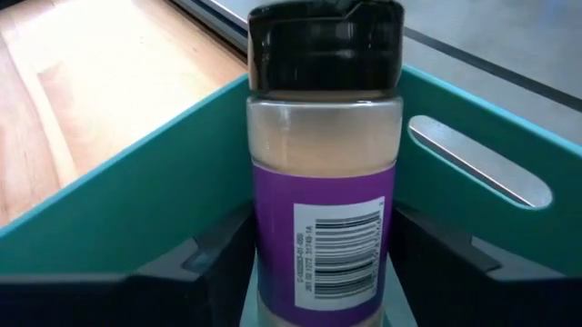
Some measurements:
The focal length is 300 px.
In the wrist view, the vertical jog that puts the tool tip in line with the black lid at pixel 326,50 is 6 cm up.
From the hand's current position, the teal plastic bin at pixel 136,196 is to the left.
